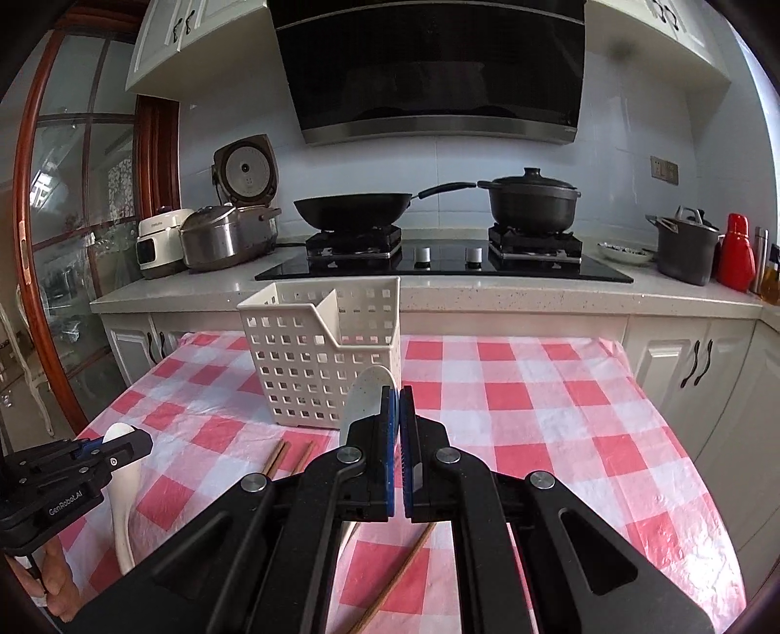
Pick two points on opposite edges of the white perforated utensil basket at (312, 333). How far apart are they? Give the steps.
Actual size ≈ 16.2 cm
Edges: (318, 279), (320, 426)
Apparent size = √((320 − 318)² + (426 − 279)²) = 147 px
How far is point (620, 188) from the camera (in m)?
0.82
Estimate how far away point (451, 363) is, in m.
0.43
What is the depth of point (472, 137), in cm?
86.0
